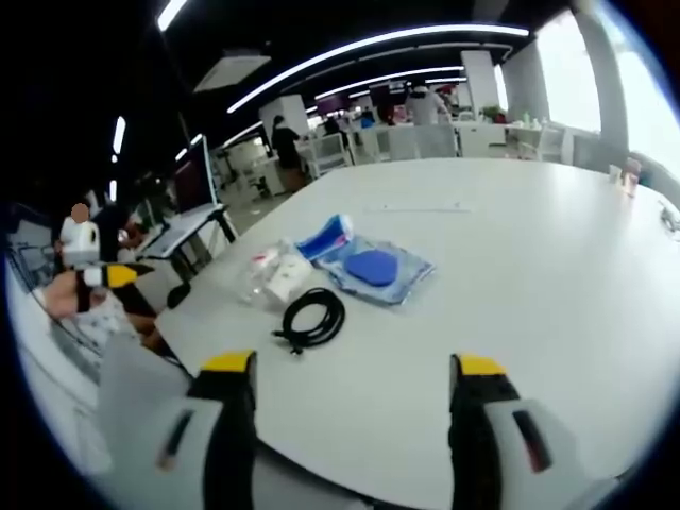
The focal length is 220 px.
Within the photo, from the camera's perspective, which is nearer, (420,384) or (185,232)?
(420,384)

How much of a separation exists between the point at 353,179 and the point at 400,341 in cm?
83.4

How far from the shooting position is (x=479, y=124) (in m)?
2.195

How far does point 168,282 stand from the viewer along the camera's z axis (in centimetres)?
134.3

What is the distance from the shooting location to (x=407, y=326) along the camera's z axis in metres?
0.283

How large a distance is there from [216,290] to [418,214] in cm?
54.8

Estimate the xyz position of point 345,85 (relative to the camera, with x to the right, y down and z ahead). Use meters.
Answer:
(-0.112, -4.422, 4.430)

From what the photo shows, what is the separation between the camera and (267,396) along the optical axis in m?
0.238

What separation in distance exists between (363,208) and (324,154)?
2.528 m

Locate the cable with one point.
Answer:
(312, 317)

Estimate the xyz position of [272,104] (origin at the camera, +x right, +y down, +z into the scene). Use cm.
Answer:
(-201.8, -399.5, 451.1)

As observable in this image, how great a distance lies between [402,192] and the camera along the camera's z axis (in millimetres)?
676

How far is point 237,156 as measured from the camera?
15.697 ft

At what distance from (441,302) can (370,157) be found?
16.375 feet

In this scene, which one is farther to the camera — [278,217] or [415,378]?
[278,217]

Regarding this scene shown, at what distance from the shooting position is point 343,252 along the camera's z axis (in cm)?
44.3

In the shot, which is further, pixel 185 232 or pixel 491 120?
pixel 491 120

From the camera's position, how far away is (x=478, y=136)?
2285mm
